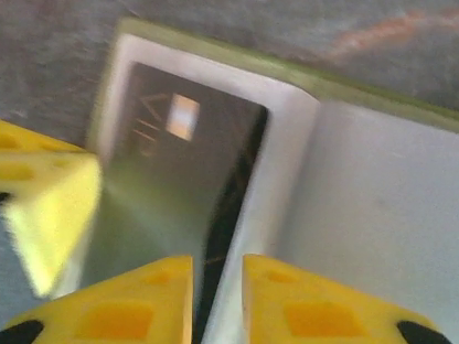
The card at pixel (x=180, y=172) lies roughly 3.7 cm from the fingertips.
